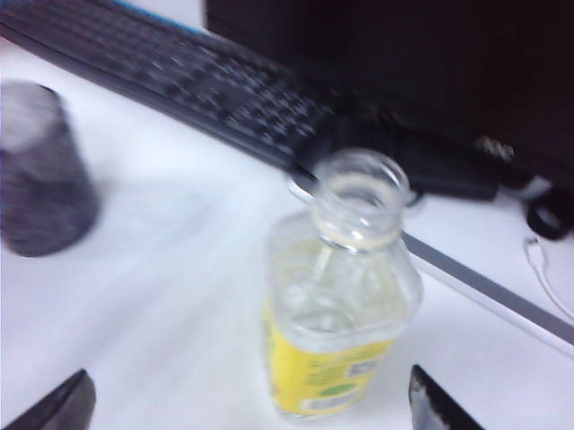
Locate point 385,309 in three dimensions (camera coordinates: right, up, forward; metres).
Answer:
(0.036, -0.037, 0.159)

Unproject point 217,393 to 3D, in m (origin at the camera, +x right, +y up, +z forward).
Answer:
(-0.045, -0.108, 0.245)

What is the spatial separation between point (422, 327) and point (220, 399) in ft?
0.473

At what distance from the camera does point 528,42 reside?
229 millimetres

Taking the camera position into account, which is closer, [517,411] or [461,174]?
[517,411]

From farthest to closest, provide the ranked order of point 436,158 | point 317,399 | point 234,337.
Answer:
point 436,158 → point 234,337 → point 317,399

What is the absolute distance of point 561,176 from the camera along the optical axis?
0.264 meters

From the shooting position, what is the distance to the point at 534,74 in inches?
9.36

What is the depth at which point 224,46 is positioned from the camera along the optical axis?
483 millimetres

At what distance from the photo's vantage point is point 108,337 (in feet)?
0.859

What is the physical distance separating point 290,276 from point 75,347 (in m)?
0.174

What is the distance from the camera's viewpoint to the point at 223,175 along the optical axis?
37.1cm

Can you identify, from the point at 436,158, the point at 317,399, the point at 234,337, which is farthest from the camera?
the point at 436,158

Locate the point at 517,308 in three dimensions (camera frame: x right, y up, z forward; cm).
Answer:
(16.4, -6.9, 29.8)

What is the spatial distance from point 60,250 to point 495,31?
0.323 meters

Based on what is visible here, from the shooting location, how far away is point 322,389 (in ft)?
0.643

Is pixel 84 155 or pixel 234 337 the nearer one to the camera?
pixel 234 337

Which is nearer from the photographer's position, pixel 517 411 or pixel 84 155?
pixel 517 411

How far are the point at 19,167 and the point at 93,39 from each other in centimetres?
29.1

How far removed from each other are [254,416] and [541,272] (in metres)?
0.244

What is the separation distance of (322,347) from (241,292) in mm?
140

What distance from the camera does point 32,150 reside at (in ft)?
0.805

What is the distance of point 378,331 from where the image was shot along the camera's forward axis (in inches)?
6.37
